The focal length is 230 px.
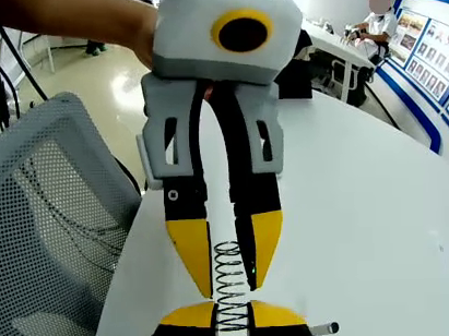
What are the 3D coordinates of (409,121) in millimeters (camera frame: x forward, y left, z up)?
(2360, -2482, 723)

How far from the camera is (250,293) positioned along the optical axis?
22.1cm

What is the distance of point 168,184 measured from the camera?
0.118 meters

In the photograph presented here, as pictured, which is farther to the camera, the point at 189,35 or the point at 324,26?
the point at 324,26

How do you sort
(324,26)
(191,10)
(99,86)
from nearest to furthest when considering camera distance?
(191,10) < (99,86) < (324,26)

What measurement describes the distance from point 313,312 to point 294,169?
0.747ft

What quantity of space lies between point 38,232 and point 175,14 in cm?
21.9

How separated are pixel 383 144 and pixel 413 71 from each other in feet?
10.462

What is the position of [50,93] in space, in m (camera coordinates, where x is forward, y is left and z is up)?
(1.740, 1.730, 0.805)

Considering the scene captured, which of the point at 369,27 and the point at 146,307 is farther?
the point at 369,27

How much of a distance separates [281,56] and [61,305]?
29.6cm

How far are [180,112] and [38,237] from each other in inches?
7.36

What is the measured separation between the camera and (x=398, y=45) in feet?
8.653

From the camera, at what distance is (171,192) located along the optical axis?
0.386 ft

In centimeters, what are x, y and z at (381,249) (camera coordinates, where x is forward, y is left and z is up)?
(29.0, -25.2, -12.4)

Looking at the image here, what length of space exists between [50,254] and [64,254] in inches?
0.79

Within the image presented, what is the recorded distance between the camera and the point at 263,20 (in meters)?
0.088

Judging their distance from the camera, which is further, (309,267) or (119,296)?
(309,267)

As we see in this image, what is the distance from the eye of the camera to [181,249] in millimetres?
114

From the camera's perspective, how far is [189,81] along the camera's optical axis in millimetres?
129

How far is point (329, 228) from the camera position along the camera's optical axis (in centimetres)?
30.1

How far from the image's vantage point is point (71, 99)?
0.181 m

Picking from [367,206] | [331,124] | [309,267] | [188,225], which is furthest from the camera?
[331,124]
